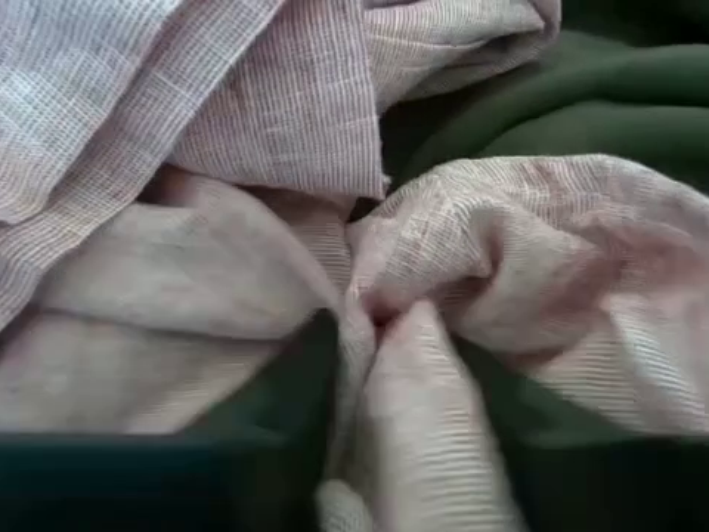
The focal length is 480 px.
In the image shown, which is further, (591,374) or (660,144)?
(660,144)

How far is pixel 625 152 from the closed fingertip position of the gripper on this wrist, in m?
0.080

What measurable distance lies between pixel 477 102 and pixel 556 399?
0.295 ft

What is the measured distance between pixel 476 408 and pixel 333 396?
1.02 inches

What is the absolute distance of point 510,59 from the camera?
0.449 ft

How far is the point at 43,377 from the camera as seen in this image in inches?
3.45

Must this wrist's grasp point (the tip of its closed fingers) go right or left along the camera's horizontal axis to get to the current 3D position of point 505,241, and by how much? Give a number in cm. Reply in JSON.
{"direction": "right", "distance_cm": 2.5}

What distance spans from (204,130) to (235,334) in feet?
0.135

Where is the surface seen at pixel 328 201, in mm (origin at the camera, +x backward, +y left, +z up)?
(-109, 6, 14)

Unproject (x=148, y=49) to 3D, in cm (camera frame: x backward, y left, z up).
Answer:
(-8.2, 3.6, 3.8)

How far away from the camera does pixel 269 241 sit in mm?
95

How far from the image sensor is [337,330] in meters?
0.097

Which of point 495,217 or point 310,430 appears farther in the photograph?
point 495,217

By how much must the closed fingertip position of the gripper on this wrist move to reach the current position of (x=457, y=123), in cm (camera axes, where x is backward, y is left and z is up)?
(-2.0, -2.3, 5.7)

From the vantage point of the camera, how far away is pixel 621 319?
9.3cm

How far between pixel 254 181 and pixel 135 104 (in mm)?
27

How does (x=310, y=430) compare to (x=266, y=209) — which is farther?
(x=266, y=209)

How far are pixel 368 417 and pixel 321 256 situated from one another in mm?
36

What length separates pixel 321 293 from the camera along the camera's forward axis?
9.7 centimetres

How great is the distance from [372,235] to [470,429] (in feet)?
0.142

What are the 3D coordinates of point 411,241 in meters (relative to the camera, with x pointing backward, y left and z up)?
(-0.092, -0.011, 0.005)

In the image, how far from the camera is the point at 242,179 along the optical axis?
0.324 feet

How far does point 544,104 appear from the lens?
13.1 centimetres

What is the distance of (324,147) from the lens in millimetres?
96
